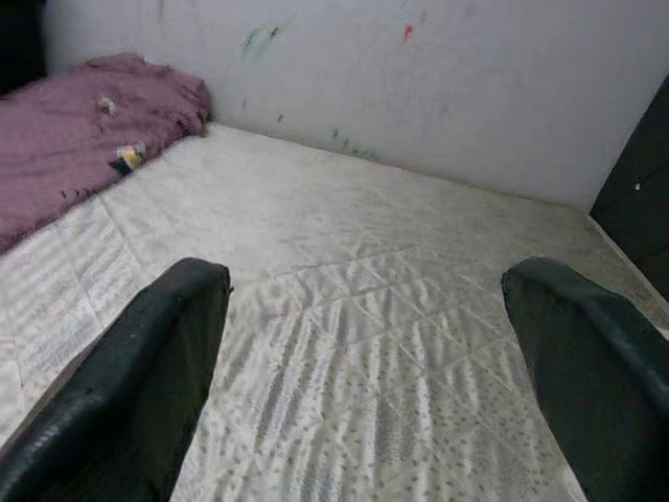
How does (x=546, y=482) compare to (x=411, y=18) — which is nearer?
(x=546, y=482)

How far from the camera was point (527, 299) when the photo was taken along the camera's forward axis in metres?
0.095

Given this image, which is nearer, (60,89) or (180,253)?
(180,253)

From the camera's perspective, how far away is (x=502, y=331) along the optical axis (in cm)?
73.4

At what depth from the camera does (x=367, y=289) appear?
75.8 cm

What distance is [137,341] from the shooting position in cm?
6.5

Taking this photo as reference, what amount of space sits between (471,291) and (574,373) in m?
0.775

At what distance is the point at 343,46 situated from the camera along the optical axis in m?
1.199

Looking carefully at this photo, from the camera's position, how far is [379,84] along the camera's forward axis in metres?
1.232

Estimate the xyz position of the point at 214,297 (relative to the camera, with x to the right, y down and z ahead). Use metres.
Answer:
(-0.026, 0.011, 0.092)

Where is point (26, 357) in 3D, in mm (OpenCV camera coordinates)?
(-373, 133, 514)

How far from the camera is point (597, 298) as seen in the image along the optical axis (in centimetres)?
7.7

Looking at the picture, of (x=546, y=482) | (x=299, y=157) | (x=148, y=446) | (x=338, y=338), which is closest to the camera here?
(x=148, y=446)

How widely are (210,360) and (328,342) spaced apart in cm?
54.7

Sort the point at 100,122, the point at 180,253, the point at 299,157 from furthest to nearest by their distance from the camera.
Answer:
the point at 299,157 → the point at 100,122 → the point at 180,253

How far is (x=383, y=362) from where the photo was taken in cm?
61.6

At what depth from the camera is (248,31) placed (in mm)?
1219

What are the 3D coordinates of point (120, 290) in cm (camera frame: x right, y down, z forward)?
(-32.3, 6.5, 63.9)

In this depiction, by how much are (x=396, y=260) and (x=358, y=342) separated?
261 mm

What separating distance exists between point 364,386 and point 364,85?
36.98 inches

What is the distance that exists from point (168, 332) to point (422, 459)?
1.661ft

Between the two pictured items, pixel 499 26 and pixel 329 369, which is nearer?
pixel 329 369

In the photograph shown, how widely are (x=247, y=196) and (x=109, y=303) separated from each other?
426mm
